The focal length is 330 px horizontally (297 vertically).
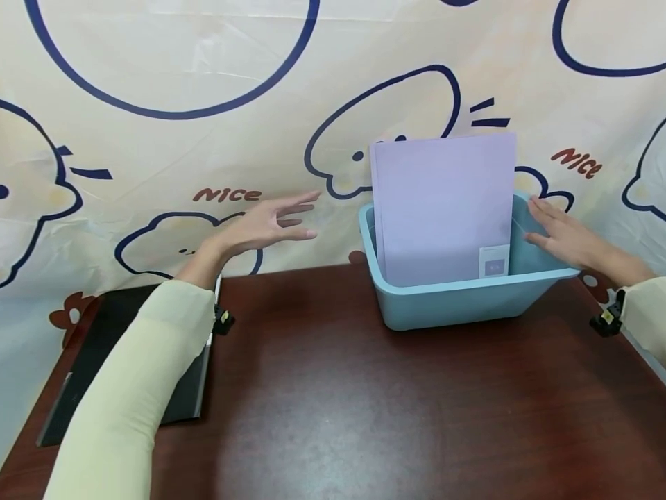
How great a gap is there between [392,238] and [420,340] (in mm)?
210

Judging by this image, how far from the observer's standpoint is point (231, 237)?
0.443 metres

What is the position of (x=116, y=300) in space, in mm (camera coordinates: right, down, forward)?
(-430, 111, 691)

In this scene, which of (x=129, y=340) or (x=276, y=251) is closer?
(x=129, y=340)

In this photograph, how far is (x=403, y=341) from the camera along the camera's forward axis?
0.583m

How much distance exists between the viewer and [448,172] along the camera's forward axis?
0.577m

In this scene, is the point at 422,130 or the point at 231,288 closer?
the point at 422,130

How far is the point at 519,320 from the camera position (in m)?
0.595

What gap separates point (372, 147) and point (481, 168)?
19.7 centimetres

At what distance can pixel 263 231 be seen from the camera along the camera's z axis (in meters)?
0.451

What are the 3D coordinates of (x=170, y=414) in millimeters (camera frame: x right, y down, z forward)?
(-233, 263, 493)

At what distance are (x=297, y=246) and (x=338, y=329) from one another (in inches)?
8.16

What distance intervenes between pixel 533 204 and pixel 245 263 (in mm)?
568

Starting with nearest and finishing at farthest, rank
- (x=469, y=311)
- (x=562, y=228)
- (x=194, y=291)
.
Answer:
(x=194, y=291), (x=562, y=228), (x=469, y=311)

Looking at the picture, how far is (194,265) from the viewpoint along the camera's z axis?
416 millimetres

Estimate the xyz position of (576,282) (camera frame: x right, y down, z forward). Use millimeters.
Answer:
(492, 74, 639)

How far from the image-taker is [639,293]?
1.224 feet

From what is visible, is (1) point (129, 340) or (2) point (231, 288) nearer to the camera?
(1) point (129, 340)

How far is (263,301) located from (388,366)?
278 millimetres

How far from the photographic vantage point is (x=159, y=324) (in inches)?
14.54

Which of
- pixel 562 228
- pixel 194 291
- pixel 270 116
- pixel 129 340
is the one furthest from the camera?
pixel 562 228

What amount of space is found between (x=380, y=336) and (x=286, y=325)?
174mm

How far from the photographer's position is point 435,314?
1.786 feet
